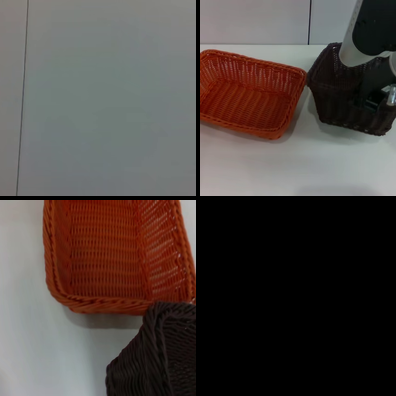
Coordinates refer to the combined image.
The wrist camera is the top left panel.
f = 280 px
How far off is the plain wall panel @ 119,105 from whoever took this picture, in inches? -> Around 20.2in.
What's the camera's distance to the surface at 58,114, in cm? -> Approximately 54.5cm.
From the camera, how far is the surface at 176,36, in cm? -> Depth: 50.1cm.
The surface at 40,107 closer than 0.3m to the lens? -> Nope.
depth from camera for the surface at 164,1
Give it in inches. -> 20.2in from the camera.
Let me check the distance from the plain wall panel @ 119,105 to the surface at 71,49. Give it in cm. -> It comes to 14.5cm.
